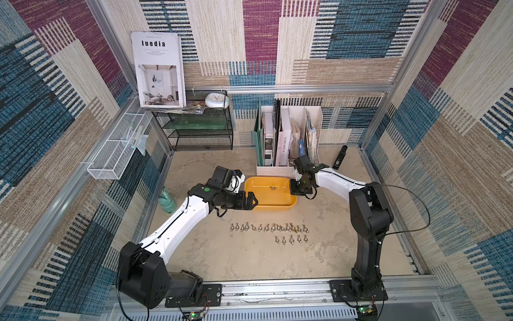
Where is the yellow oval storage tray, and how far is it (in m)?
(272, 191), 1.035 m
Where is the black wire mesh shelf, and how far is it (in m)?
(211, 129), 0.947 m
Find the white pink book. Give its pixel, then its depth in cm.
(283, 138), 96.8 cm
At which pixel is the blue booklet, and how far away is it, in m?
(301, 142), 1.014 m
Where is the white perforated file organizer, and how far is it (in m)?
(290, 133), 0.944 m
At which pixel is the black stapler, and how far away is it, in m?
(341, 156), 1.138 m
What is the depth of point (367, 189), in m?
0.57
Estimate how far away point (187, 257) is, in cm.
83.9
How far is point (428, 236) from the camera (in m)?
0.81
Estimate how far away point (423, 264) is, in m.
0.84
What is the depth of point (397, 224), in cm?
96.6
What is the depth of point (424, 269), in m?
0.83
